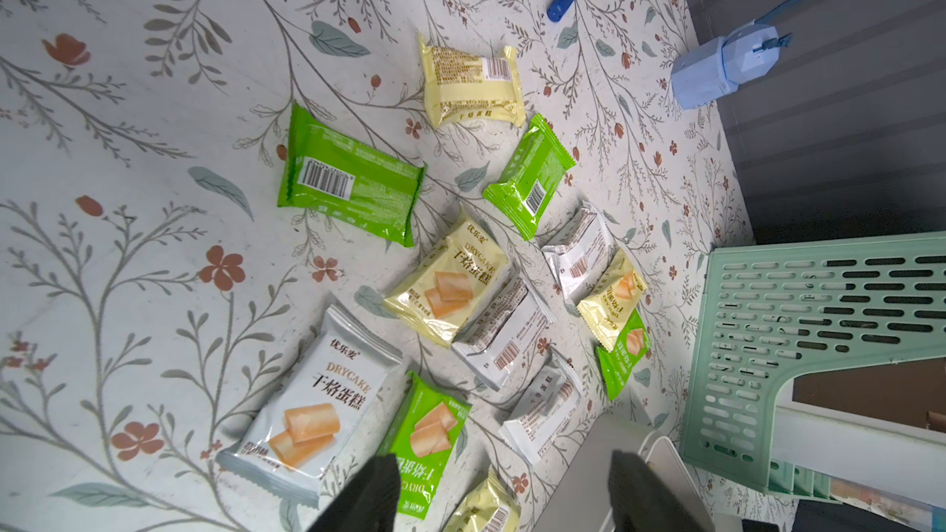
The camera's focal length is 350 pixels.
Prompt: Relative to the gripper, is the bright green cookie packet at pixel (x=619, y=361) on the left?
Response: No

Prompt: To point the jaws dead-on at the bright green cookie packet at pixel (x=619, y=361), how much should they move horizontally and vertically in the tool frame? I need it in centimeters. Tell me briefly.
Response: The gripper should go 11.6cm right and 13.4cm down.

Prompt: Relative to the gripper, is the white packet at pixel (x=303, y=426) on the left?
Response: Yes

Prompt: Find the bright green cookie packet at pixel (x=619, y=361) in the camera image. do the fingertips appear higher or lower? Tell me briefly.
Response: In the camera image, the fingertips appear lower than the bright green cookie packet at pixel (x=619, y=361).

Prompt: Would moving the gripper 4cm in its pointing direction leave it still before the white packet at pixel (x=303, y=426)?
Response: Yes

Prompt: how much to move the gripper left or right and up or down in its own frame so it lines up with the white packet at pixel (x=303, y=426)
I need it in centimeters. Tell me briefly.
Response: Move 10.3cm left and 6.2cm down.

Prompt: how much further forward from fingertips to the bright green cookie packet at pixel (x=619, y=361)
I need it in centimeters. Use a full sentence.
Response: The gripper's remaining advance to be level with the bright green cookie packet at pixel (x=619, y=361) is 20.2cm.

